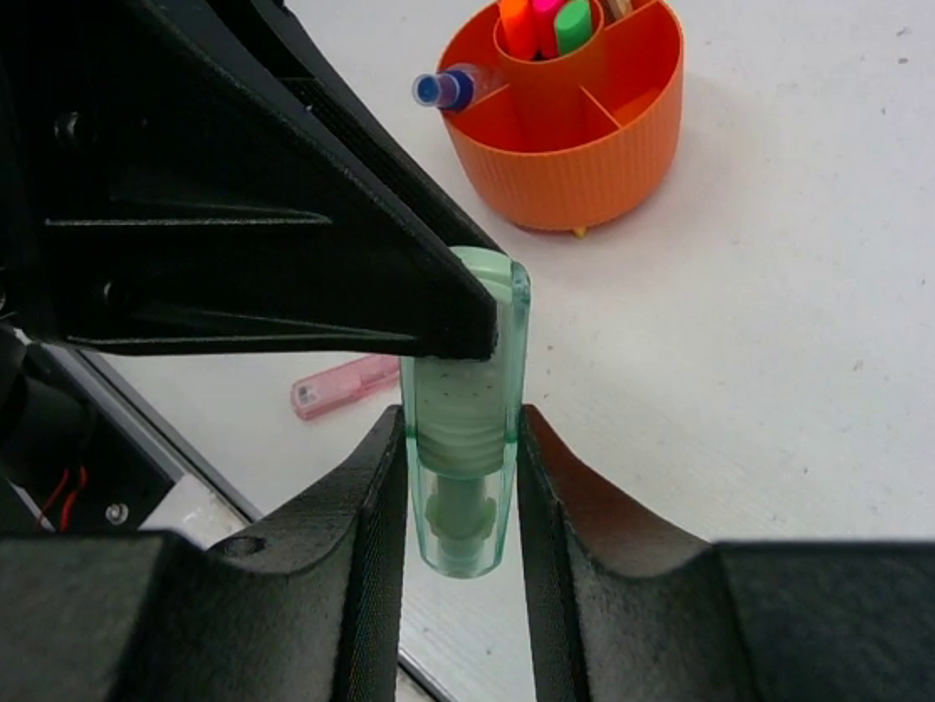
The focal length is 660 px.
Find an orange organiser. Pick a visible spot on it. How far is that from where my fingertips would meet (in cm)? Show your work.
Where the fingertips would meet: pixel (463, 409), depth ≈ 14.9 cm
Orange organiser: pixel (559, 155), depth ≈ 35.7 cm
Ahead = object depth − fingertip depth = 35.7 − 14.9 = 20.8 cm
Right of the fingertips ≈ 5.0 cm
Down from the fingertips ≈ -11.2 cm
Total distance = √(ahead² + right² + down²) = √(20.8² + 5.0² + (-11.2)²) = 24.1 cm
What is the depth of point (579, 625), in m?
0.06
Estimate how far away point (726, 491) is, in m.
0.34
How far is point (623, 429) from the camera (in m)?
0.37
